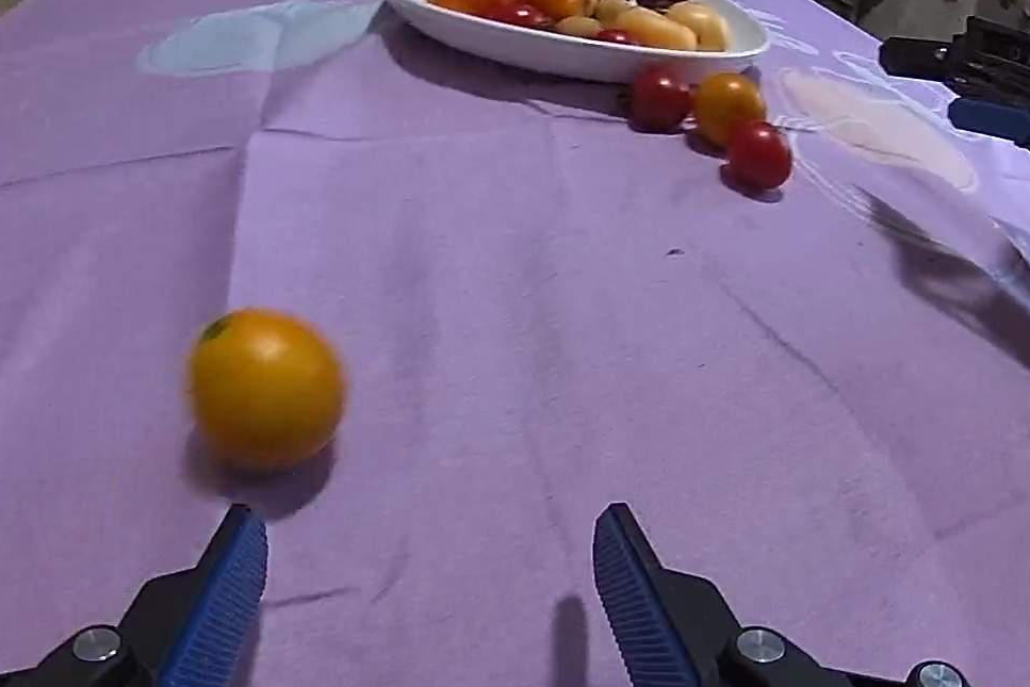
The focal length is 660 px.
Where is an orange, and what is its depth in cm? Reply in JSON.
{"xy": [266, 389], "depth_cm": 13.3}
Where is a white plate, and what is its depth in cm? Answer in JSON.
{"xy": [544, 52], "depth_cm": 29.1}
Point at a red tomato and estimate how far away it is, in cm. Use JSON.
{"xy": [757, 153], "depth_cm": 24.1}
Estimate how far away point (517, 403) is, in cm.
16.8
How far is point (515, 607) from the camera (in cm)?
13.0
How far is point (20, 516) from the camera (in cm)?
13.9
